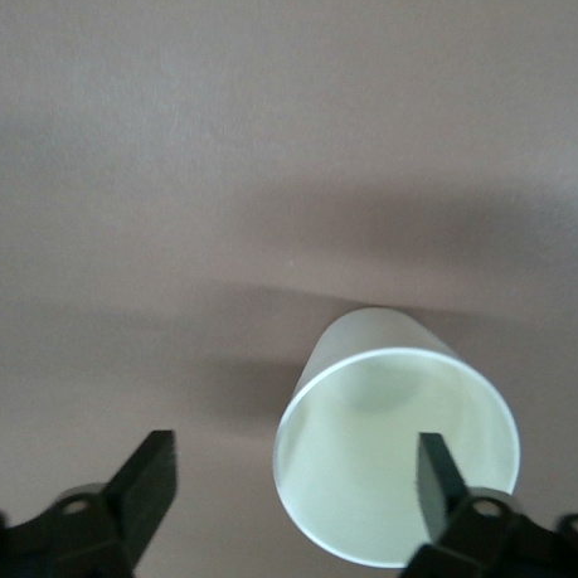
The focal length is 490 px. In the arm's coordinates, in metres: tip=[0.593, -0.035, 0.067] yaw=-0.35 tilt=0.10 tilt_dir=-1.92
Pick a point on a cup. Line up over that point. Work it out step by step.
Cup: pixel (382, 382)
Where the gripper would land: (295, 465)
Gap right in the picture ≈ 0.037 m
Gap up in the picture ≈ 0.001 m
Picture right, in the arm's axes = (cos(yaw), sin(yaw)) = (cos(-0.35), sin(-0.35)) = (0.939, -0.343)
Picture up, in the arm's axes = (-sin(yaw), cos(yaw)) = (0.343, 0.939)
Move = gap right · picture right + gap up · picture up = 0.037 · (0.939, -0.343) + 0.001 · (0.343, 0.939) = (0.035, -0.012) m
Goal = tip + move = (0.593, -0.035) + (0.035, -0.012) = (0.628, -0.047) m
Distance to move = √(0.035² + (-0.012)²) = 0.037 m
Lined up to begin with (within 0.02 m)? 0.037 ≥ 0.02, so no
